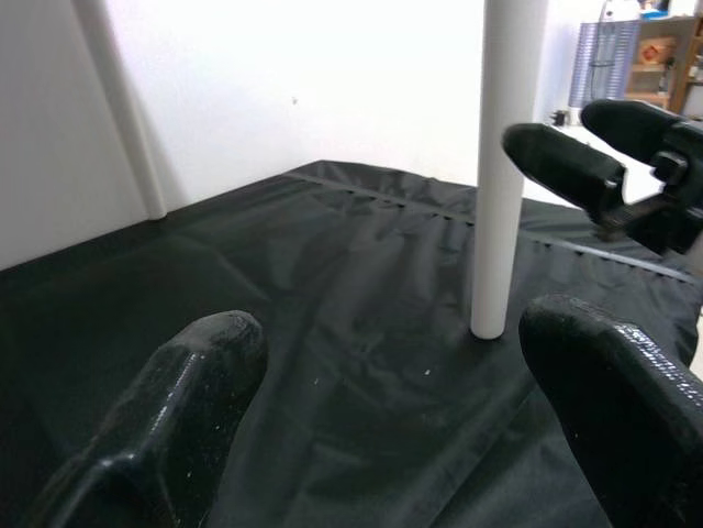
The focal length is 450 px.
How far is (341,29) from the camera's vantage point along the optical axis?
79.5cm

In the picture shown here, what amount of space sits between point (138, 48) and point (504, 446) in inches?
24.13

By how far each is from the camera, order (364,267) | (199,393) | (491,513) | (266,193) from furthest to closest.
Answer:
(266,193)
(364,267)
(491,513)
(199,393)

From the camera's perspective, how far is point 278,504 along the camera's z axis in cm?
24.0

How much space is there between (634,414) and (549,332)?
0.024m

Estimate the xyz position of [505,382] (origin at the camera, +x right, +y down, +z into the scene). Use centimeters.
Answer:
(10.2, 8.0, 30.2)

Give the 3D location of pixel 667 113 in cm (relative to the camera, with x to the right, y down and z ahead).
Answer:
(16.3, -7.8, 23.1)

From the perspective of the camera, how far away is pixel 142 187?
63.6 centimetres

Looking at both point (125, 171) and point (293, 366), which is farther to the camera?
point (125, 171)

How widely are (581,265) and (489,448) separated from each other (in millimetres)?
268

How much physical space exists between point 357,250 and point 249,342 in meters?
0.433

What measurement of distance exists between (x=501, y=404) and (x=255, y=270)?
31.1cm

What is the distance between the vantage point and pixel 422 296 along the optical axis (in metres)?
0.413

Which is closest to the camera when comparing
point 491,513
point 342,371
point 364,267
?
point 491,513

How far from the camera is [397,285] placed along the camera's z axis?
43.8cm

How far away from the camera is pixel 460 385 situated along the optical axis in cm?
30.5

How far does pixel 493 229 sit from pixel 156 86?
1.676 feet

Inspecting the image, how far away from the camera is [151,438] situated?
0.199 ft

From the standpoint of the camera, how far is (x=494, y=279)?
336 millimetres

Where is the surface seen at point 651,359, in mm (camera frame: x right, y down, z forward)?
(45, 14, 68)

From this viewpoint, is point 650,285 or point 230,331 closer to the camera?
point 230,331

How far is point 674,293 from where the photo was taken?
1.312 ft

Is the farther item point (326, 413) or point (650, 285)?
point (650, 285)
